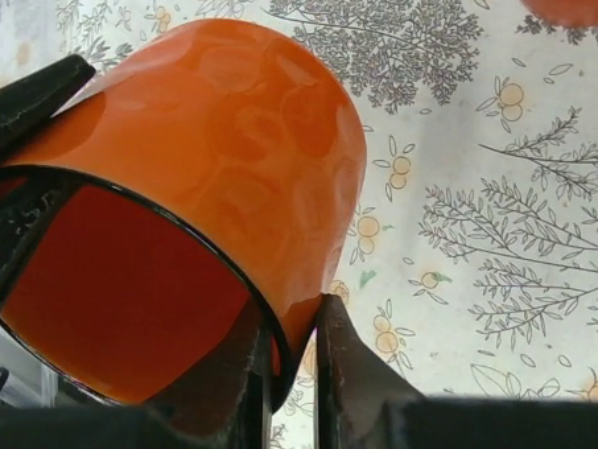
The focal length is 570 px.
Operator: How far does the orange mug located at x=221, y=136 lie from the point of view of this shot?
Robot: 4.7 in from the camera.
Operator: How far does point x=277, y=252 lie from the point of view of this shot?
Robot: 4.6 in from the camera.
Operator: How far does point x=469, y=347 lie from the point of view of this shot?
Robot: 10.7 in from the camera.
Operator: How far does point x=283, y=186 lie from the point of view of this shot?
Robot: 4.9 in from the camera.
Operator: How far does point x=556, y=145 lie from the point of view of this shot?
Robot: 9.5 in from the camera.
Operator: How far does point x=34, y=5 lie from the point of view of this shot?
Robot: 19.1 in from the camera.
